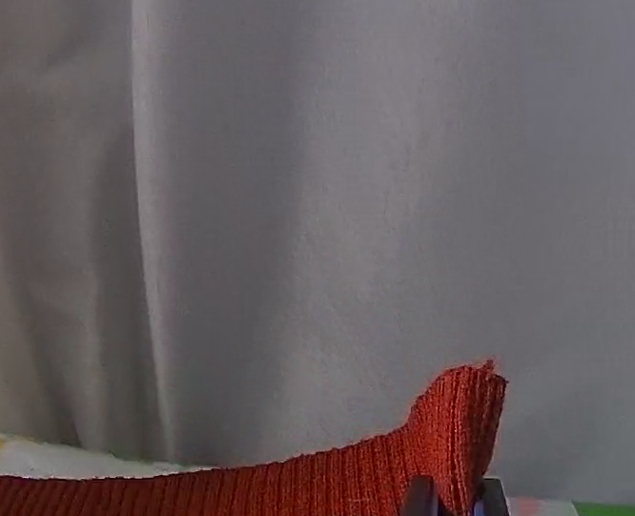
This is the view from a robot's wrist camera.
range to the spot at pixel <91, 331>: 32.9 cm
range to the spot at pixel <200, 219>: 28.4 cm
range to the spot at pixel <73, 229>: 30.6 cm
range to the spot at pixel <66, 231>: 30.7 cm
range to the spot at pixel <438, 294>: 27.0 cm
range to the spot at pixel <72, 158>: 29.1 cm
